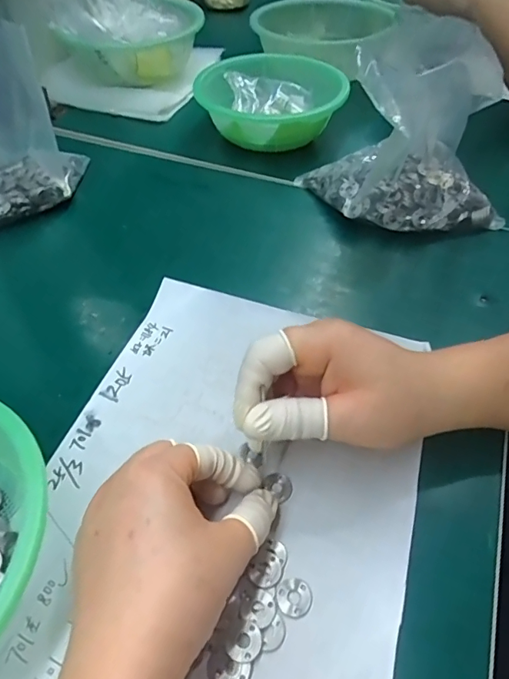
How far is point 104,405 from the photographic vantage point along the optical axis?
29.9cm

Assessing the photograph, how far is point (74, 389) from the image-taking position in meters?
0.312

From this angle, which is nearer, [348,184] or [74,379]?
[74,379]

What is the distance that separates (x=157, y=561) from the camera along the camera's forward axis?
0.178 m

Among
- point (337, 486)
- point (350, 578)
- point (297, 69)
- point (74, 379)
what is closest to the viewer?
point (350, 578)

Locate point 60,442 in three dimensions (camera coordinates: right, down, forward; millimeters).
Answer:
(-120, 63, 285)

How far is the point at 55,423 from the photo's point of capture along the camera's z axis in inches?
11.54

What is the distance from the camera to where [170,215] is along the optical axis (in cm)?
43.6

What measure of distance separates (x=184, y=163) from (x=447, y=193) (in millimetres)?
262

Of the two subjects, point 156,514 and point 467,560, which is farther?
point 467,560

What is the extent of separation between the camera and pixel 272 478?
0.269 metres

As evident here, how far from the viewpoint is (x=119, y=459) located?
0.274 m

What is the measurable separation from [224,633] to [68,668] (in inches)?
3.08

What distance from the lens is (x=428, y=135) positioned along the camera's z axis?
402 mm

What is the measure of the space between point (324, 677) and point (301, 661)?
1.2 centimetres

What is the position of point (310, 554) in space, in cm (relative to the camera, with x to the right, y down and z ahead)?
(2.9, 11.2, 24.1)

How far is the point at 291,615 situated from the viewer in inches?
8.75

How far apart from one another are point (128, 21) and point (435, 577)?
0.698m

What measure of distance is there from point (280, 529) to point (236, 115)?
0.385 meters

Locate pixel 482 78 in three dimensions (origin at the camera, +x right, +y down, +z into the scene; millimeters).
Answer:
(249, -284, 505)

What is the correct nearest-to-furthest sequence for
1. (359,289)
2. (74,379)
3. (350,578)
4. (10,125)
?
(350,578) → (74,379) → (359,289) → (10,125)

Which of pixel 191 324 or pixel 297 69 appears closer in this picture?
pixel 191 324

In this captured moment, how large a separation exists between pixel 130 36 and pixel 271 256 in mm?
405
